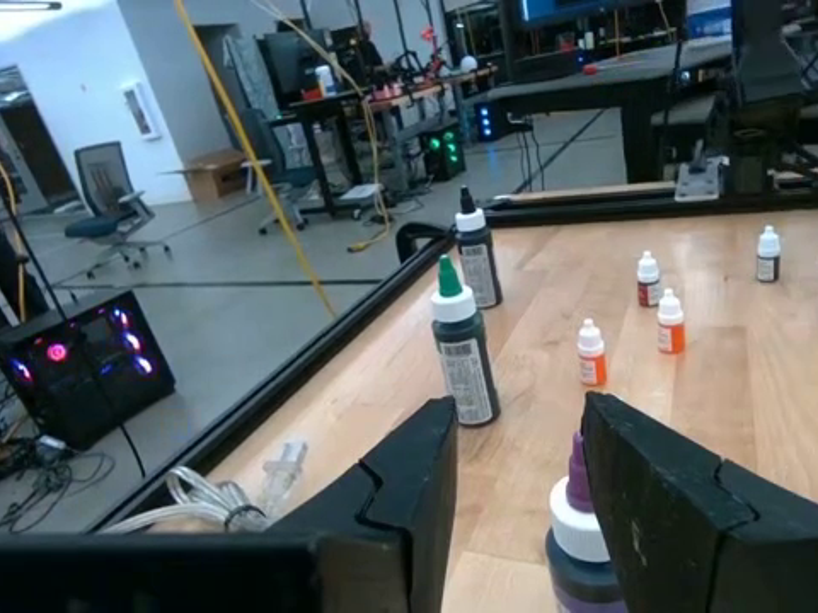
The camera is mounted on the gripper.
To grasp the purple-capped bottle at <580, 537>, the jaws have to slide right.
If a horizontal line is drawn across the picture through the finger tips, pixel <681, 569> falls below it.
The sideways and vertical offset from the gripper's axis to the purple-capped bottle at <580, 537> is 1.3 inches to the right and 3.8 inches down.
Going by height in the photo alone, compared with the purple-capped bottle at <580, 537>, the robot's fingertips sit higher.
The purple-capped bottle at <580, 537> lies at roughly 8.3 inches from the camera.
